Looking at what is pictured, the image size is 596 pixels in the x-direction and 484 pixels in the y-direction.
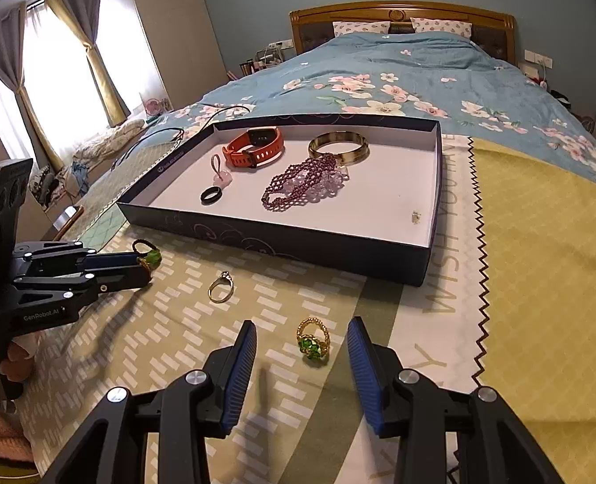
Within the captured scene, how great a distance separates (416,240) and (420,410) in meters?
0.127

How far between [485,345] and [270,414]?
11.4 centimetres

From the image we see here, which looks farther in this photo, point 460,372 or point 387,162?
point 387,162

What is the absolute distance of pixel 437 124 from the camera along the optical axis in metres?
0.228

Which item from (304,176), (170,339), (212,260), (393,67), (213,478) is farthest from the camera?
(393,67)

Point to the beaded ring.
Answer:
(313, 343)

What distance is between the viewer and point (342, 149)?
27.4cm

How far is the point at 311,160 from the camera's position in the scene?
0.748ft

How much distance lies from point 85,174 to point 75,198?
20.0 cm

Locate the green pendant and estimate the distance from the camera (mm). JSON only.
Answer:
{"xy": [150, 257], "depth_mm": 201}

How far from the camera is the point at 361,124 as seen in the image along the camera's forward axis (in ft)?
0.889

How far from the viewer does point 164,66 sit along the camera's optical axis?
1.871 m

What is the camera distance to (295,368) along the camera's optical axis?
125mm

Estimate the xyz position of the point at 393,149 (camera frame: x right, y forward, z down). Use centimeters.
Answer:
(9.7, 25.7, -9.7)

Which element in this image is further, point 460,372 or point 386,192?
point 386,192

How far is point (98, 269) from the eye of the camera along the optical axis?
16.1cm

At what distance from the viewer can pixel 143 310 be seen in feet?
0.566

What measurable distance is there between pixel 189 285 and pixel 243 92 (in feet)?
3.778

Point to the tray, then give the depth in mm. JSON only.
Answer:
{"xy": [299, 241], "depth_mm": 158}

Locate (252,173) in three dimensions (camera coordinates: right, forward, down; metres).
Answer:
(-0.047, 0.272, -0.071)
